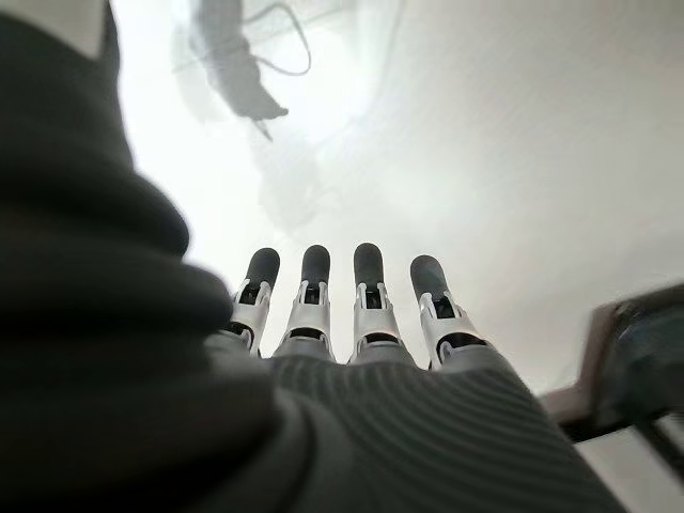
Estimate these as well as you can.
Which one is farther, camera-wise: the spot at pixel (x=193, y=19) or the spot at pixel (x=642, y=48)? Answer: the spot at pixel (x=642, y=48)
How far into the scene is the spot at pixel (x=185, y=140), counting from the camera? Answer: 57.6 cm
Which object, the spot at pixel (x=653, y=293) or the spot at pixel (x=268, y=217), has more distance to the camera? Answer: the spot at pixel (x=653, y=293)
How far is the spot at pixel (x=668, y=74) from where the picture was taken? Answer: 64.5 cm
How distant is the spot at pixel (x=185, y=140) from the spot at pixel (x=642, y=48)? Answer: 83.3 cm
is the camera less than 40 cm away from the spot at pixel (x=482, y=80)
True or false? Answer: false
